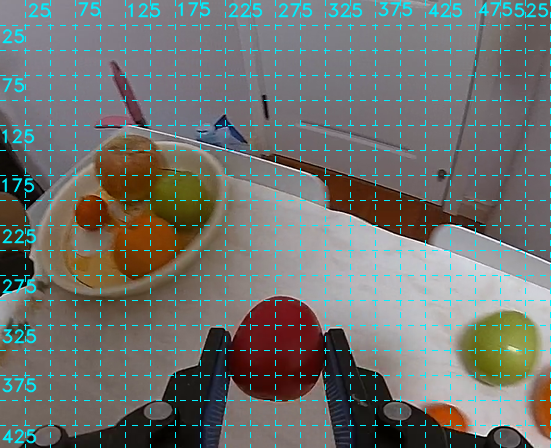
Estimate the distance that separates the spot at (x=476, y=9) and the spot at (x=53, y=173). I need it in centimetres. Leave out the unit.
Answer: 117.5
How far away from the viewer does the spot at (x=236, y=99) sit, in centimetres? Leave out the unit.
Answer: 135.4
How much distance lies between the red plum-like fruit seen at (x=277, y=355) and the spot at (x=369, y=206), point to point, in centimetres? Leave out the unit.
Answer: 131.0
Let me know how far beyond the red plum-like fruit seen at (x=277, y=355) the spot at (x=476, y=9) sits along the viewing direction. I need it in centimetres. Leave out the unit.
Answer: 66.3
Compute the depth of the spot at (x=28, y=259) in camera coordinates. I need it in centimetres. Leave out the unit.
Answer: 16.3
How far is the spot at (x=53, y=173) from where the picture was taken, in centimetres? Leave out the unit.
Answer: 79.6
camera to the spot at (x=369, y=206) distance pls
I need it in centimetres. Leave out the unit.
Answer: 136.2
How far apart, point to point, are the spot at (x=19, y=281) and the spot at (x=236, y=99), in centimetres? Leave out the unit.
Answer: 129.9
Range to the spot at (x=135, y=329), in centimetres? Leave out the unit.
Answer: 27.8
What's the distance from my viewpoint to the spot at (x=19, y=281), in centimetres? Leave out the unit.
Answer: 15.5
